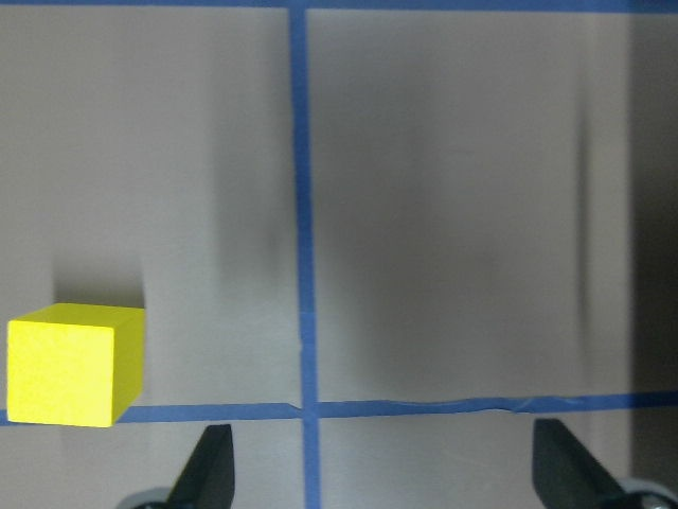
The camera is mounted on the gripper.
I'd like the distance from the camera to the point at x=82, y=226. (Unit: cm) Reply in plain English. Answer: The point at x=82, y=226 lies at roughly 28.3 cm from the camera.
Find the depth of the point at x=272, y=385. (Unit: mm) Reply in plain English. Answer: The z-distance from the camera to the point at x=272, y=385 is 298 mm.
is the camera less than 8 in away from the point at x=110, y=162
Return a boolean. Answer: false
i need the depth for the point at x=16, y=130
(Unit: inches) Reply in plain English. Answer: Relative to the camera, the point at x=16, y=130 sits at a depth of 10.8 in.
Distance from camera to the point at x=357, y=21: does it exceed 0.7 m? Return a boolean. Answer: false
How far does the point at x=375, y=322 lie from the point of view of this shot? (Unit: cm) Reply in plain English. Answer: Along the camera's viewing axis, the point at x=375, y=322 is 29.8 cm out.
